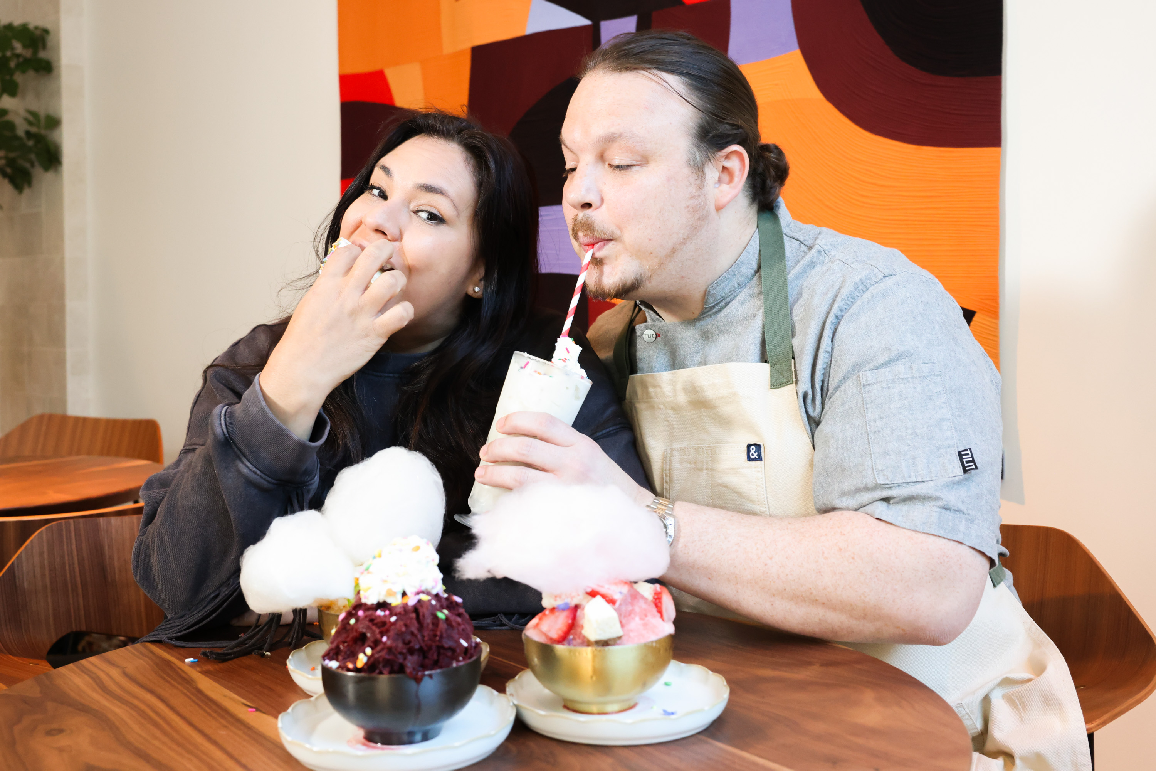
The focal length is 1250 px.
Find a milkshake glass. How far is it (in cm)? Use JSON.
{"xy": [534, 398], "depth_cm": 120.8}
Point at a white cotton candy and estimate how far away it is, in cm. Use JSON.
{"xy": [567, 540], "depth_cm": 97.6}
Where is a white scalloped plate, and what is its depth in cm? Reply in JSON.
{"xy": [636, 724], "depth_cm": 93.3}
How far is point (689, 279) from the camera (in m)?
1.418
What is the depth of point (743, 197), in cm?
145.9
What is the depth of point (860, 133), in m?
1.809
